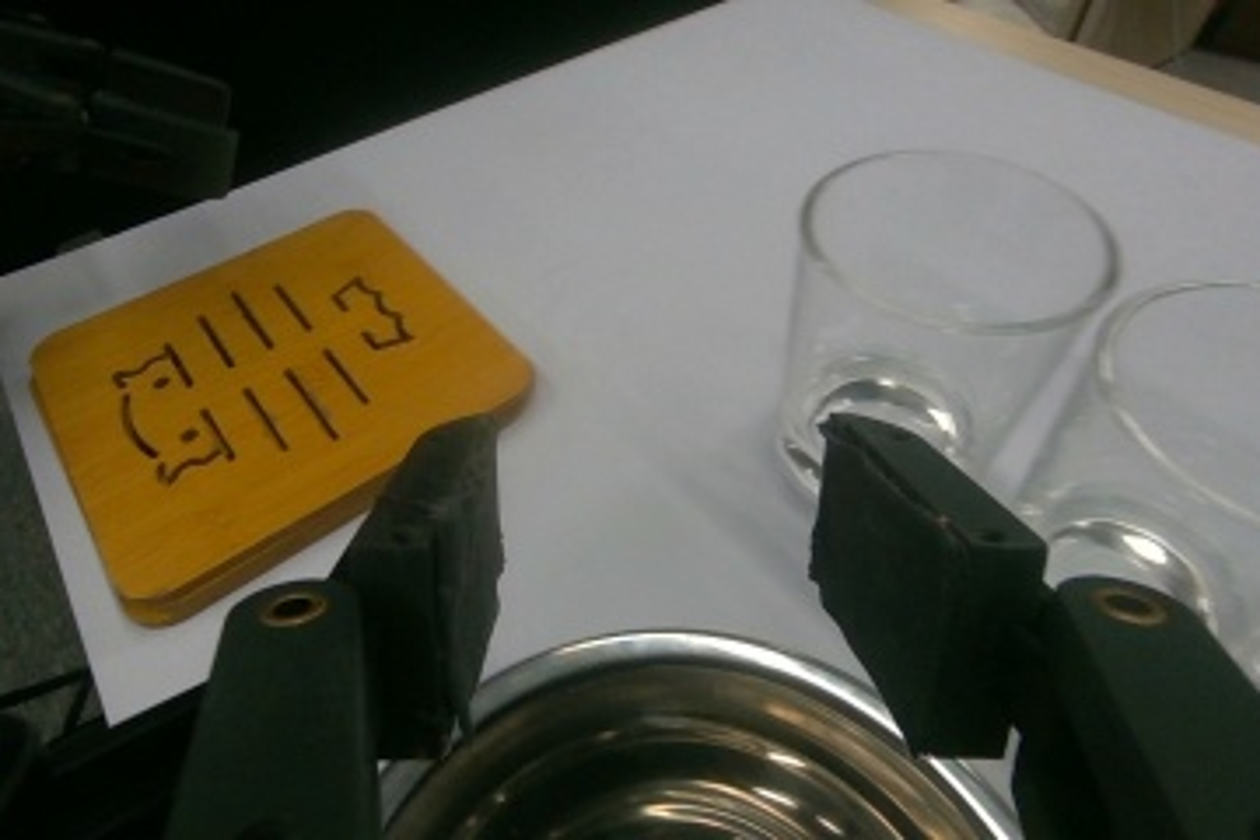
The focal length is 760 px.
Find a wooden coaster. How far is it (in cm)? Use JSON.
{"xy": [239, 397], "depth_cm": 26.3}
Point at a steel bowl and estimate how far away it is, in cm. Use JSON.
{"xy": [656, 733], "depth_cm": 15.8}
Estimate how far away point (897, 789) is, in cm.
14.3
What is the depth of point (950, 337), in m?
0.166
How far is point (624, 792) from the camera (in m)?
0.161
